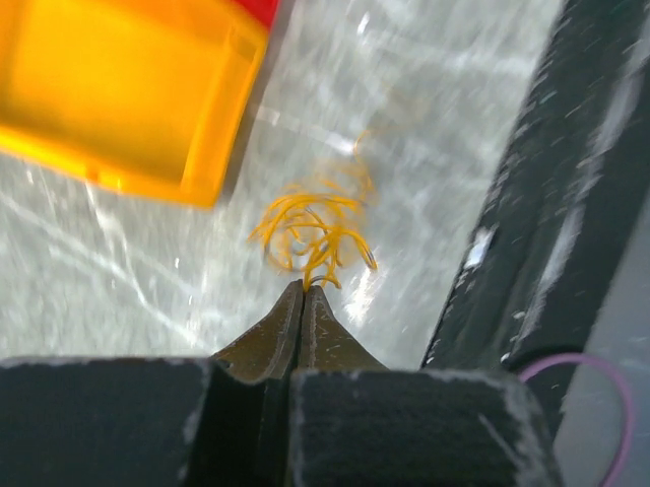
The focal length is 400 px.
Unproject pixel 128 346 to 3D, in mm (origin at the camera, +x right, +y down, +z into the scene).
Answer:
(-148, 76, 300)

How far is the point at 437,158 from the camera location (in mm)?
298

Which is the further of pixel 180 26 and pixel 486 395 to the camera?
pixel 180 26

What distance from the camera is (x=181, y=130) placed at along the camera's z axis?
0.284 meters

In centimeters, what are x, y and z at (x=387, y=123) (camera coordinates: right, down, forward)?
(4.7, -9.1, 29.3)

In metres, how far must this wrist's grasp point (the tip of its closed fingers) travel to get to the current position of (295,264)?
0.152

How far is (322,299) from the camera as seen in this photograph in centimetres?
12.5

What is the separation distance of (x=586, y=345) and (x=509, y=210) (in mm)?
128

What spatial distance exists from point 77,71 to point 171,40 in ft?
0.227

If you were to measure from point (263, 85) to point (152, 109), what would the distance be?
0.081 metres

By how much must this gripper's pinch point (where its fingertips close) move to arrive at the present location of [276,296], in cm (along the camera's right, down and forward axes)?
(-3.0, 2.1, 15.3)

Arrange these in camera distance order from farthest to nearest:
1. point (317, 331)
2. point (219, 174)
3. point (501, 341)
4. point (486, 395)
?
point (501, 341) > point (219, 174) > point (317, 331) > point (486, 395)

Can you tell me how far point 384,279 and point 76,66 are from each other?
0.882 feet

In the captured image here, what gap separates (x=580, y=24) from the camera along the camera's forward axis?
29.2 cm

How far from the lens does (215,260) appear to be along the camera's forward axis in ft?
0.973

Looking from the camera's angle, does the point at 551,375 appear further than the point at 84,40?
Yes

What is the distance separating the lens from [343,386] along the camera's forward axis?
0.033 meters

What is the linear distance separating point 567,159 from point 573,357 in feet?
0.509

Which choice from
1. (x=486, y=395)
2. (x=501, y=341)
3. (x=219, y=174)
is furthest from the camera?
(x=501, y=341)

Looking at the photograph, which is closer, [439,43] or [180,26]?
[180,26]

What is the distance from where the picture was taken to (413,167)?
298 mm

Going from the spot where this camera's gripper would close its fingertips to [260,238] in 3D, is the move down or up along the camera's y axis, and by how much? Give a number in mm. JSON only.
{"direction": "up", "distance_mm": 23}

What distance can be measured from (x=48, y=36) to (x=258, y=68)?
0.497 ft

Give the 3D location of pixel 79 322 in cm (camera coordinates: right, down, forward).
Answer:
(-18.3, 5.7, 29.5)

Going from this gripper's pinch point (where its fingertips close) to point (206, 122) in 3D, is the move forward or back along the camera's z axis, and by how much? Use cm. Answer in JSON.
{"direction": "forward", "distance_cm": 9.4}

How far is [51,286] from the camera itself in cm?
29.1

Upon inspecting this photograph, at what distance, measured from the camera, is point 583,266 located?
30.9 centimetres
